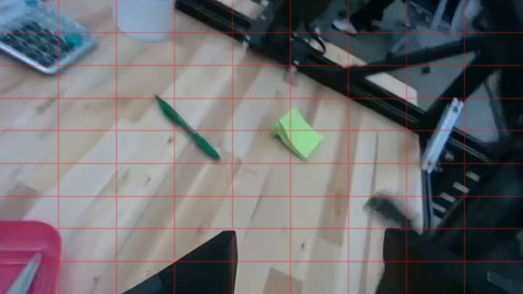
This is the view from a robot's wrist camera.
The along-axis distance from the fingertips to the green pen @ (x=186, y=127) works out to 0.409 m.
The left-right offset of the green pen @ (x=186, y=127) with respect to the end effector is 0.144 m to the left.
